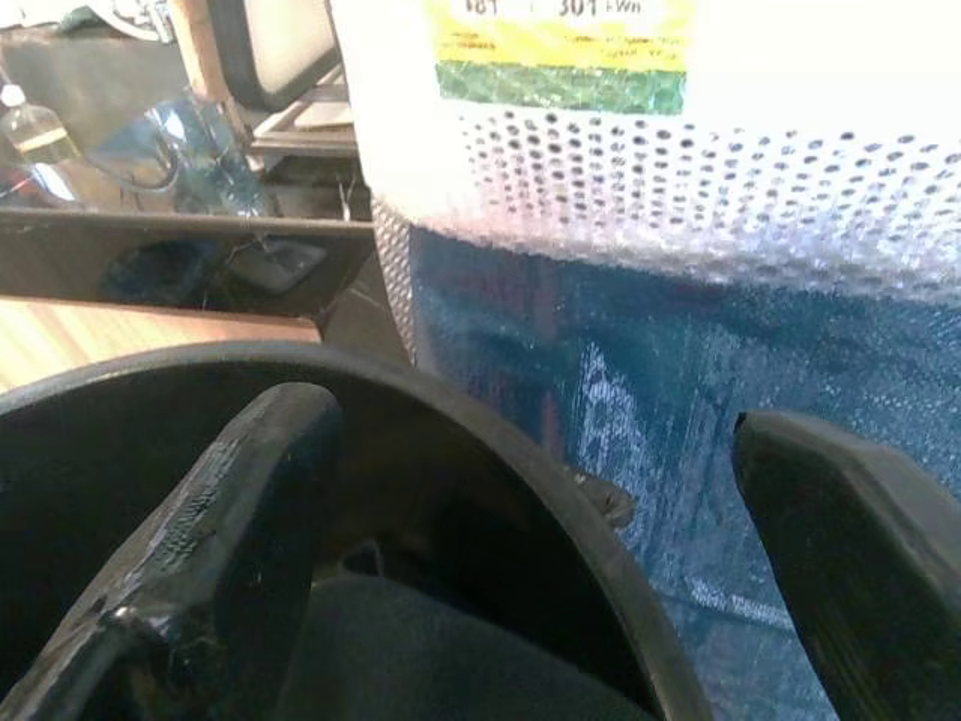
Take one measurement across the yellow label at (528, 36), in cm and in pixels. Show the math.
Real size ≈ 8.3 cm
Opposite edges: (434, 36), (688, 36)
Size in pixels = 688 - 434 = 254 px
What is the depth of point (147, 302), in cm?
56.4
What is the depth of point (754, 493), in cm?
9.4
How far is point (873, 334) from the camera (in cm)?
23.8
